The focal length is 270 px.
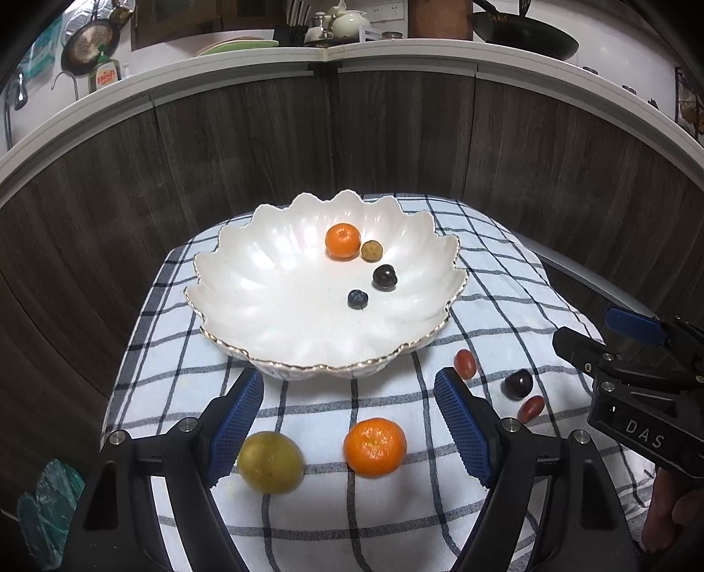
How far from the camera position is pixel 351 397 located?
0.728 feet

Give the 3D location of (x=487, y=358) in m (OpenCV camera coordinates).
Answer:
(0.138, 0.058, 0.237)

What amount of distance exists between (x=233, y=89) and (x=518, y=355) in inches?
25.46

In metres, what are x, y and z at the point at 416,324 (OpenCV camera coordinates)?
(0.066, 0.024, 0.250)

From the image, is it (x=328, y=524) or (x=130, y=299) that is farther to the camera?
(x=130, y=299)

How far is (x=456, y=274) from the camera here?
241 millimetres

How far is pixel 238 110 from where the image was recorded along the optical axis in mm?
424

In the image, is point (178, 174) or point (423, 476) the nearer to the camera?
point (423, 476)

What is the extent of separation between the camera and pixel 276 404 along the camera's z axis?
21.8 centimetres

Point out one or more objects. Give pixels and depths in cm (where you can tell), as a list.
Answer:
- white scalloped bowl [263, 308]: 29.3 cm
- dark cherry [385, 276]: 29.5 cm
- blueberry [357, 298]: 28.0 cm
- brownish berry [372, 251]: 33.3 cm
- yellow-green fruit [269, 461]: 14.6 cm
- pan [523, 31]

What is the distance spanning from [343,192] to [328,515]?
374mm

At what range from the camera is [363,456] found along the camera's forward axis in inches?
6.17

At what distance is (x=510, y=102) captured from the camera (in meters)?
0.33

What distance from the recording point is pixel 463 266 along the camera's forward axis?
0.34 meters

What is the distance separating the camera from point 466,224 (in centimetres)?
41.2

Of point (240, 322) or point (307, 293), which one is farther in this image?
point (307, 293)

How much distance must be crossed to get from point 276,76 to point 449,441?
706 mm

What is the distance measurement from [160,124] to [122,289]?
0.32 meters
